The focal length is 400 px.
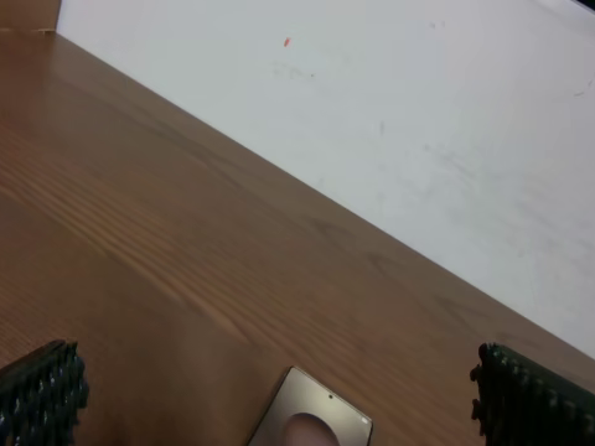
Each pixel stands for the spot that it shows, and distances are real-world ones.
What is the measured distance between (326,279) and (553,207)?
0.347 metres

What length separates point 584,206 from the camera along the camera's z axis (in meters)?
0.544

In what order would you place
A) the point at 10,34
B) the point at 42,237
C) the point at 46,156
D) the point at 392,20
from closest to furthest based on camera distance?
the point at 42,237 → the point at 46,156 → the point at 392,20 → the point at 10,34

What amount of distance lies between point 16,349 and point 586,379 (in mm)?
673

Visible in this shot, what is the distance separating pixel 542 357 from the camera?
1.798 ft

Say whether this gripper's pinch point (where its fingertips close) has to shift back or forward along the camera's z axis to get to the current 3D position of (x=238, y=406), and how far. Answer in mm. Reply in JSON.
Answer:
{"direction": "forward", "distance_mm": 177}

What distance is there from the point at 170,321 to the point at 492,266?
0.499 m

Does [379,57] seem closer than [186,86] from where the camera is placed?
Yes

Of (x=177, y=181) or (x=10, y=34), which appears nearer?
(x=177, y=181)

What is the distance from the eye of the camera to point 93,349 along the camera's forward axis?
0.830ft

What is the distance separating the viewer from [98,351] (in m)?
0.254

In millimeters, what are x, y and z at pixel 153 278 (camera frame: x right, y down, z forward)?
(-117, 45, 324)

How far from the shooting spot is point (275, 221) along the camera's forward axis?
1.606 ft

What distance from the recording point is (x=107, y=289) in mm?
295

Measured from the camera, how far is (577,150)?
0.518 metres

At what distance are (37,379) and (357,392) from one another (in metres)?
0.299

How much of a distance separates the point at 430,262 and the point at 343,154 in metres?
0.213

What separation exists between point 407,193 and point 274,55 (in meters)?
0.272

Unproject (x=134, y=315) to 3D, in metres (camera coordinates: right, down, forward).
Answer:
(-0.118, 0.067, 0.288)

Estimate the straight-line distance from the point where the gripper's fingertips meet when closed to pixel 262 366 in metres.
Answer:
0.228

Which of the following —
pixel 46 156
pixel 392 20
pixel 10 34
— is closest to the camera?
pixel 46 156

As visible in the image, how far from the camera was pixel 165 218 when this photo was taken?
0.392 meters

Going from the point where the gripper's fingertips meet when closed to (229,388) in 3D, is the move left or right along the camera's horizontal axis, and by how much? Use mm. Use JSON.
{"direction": "left", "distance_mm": 45}

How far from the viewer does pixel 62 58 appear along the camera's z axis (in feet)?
1.836

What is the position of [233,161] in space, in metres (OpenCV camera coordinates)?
(-0.089, -0.086, 0.562)

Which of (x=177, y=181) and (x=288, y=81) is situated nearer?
(x=177, y=181)

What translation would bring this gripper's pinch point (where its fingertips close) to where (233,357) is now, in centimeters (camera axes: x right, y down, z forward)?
(-4.5, 6.7, 20.7)
